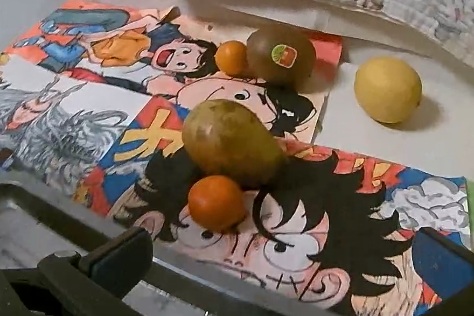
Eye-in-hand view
Q: Need the farther of the small orange fruit seen at <216, 201> and the cartoon poster seen at <156, 53> from the camera.
A: The cartoon poster.
Q: Give me the width of the small orange fruit seen at <216, 201>, please.
A: 0.033 m.
